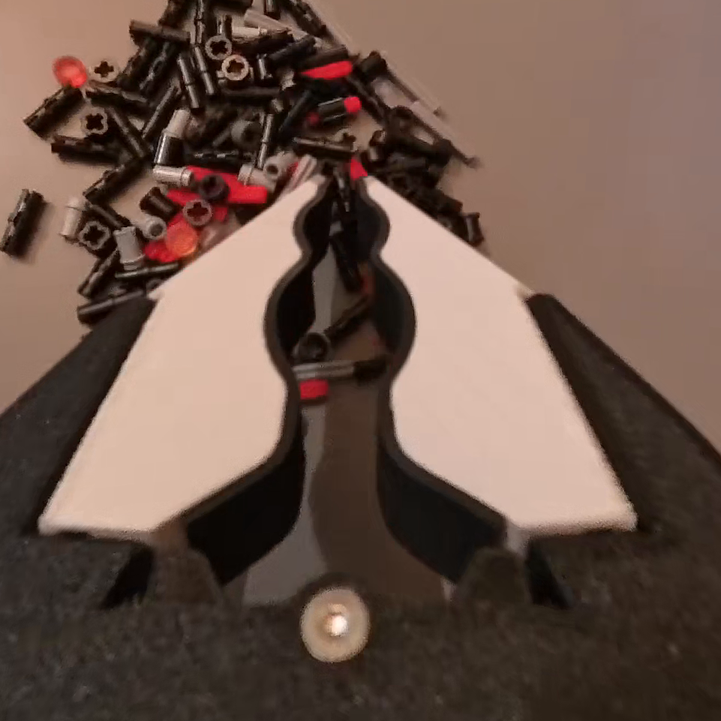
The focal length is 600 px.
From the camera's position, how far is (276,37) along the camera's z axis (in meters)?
0.152

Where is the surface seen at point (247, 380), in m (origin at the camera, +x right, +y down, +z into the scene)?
(-0.015, 0.002, 0.083)

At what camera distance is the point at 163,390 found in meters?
0.082

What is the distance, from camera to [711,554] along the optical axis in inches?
2.64

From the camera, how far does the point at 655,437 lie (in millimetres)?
77

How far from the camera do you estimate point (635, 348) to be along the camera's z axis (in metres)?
0.177

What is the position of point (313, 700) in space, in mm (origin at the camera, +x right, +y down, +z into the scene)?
(-4, 26, 54)

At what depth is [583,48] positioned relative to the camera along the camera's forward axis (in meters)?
0.181

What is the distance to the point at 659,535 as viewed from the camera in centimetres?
6.9

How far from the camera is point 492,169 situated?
6.77 inches

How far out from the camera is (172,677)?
0.055 m

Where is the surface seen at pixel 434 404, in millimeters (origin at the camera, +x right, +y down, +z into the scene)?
(10, 5, 81)
